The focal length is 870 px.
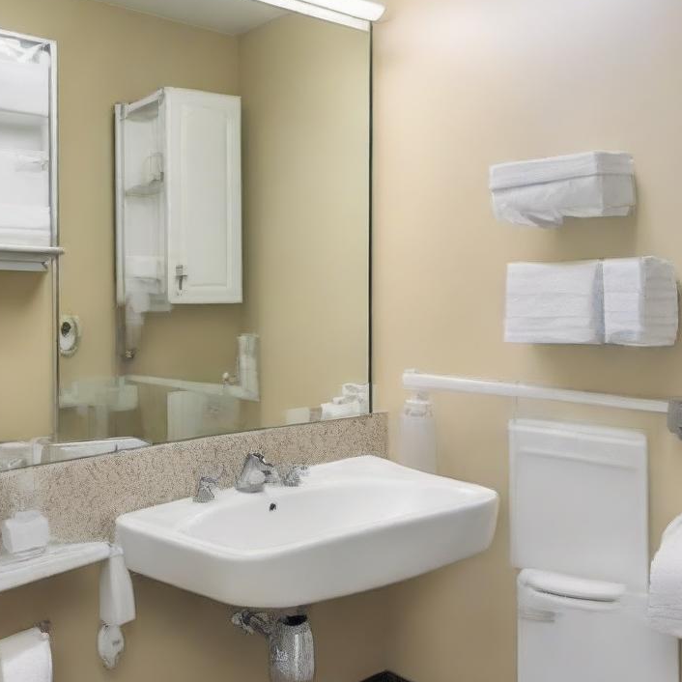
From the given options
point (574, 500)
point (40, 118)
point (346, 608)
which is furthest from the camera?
point (346, 608)

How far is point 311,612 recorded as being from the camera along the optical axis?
2387 millimetres

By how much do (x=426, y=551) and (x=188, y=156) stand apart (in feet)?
3.51

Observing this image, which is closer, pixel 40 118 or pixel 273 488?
pixel 40 118

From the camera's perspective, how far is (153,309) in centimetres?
200

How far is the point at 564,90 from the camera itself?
6.87ft

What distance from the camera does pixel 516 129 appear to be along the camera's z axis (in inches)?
86.3

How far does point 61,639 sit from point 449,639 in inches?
42.6

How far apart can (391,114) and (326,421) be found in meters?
0.89

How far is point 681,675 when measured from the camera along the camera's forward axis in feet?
6.41

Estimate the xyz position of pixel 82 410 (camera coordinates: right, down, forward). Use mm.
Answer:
(-566, 151, 1870)

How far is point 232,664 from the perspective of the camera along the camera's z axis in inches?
87.1

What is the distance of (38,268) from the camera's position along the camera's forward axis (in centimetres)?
180

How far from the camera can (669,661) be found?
1.94 m

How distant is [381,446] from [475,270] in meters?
0.60

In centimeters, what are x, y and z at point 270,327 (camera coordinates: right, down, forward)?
(-18, -3, 226)

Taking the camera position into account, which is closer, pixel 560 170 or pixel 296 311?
pixel 560 170

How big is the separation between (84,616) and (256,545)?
0.41 m

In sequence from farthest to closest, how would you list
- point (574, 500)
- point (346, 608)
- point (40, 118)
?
1. point (346, 608)
2. point (574, 500)
3. point (40, 118)

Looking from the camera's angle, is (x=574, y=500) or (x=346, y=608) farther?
(x=346, y=608)

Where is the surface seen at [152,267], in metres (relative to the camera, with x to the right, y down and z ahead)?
(-0.44, -0.17, 2.00)

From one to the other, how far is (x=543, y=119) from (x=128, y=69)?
1002mm

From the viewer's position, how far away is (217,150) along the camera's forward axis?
214cm
